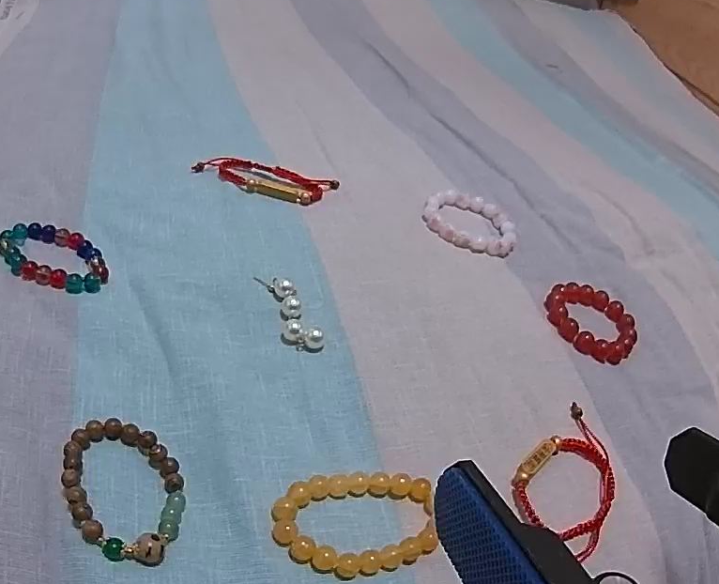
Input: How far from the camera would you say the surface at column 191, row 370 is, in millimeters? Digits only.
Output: 272
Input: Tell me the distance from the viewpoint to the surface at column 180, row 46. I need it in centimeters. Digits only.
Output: 67.3
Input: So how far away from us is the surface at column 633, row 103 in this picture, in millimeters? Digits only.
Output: 981
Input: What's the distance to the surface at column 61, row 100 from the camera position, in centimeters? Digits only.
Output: 48.6
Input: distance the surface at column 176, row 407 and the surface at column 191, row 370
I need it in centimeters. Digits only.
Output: 2.5
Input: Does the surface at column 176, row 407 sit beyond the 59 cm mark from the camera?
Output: No
